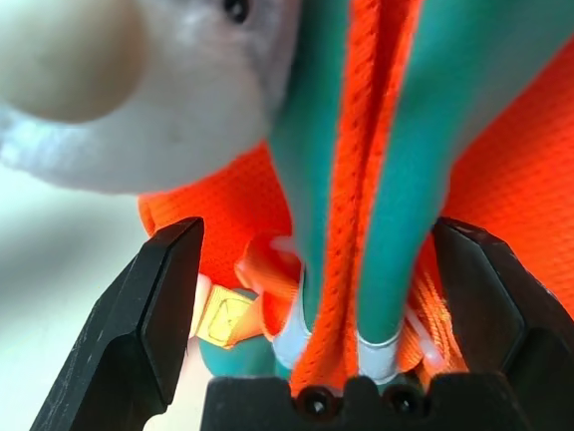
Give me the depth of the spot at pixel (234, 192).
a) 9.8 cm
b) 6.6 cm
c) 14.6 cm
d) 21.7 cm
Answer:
c)
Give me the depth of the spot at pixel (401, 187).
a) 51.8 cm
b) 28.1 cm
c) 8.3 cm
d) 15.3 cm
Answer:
c)
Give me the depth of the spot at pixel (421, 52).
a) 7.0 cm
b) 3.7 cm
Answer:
a)
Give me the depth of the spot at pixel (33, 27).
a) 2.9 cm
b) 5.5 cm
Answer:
b)
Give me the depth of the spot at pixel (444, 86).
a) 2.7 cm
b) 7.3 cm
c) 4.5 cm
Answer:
b)
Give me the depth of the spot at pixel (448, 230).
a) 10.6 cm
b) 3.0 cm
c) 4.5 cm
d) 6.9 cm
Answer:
a)
